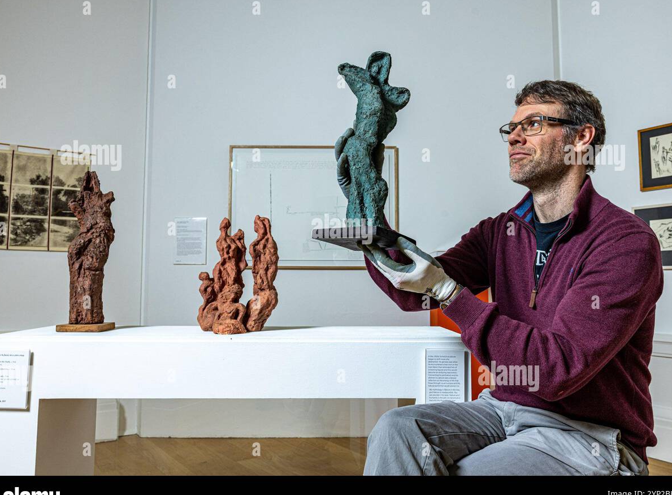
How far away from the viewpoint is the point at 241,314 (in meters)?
2.09

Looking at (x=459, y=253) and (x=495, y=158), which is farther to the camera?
(x=495, y=158)

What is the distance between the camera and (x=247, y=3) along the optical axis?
4.11 metres

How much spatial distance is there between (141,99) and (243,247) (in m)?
2.48

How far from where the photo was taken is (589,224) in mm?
1647

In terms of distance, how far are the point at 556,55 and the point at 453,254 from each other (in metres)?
2.93

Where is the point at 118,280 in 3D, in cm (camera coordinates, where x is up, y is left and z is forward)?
(-26, 171, 387)

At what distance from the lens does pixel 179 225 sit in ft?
12.9

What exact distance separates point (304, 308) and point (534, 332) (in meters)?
2.62

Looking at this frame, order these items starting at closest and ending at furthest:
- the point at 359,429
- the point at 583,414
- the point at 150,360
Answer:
the point at 583,414
the point at 150,360
the point at 359,429

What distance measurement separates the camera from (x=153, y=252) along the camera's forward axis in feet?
12.9

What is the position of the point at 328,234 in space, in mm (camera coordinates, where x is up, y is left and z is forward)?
(46, 26, 1750)

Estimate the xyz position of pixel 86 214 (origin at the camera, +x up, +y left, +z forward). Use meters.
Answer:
(0.15, 1.10, 2.17)

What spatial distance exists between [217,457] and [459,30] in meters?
3.78

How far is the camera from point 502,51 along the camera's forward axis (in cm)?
409

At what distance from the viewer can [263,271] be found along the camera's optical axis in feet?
7.04

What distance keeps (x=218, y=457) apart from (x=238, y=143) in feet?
7.72

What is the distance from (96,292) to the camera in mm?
2158

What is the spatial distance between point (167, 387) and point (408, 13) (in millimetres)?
3584

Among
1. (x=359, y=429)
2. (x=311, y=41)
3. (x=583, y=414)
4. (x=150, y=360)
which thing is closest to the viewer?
(x=583, y=414)

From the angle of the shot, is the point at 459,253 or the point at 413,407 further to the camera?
the point at 459,253

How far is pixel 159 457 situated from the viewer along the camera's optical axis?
124 inches
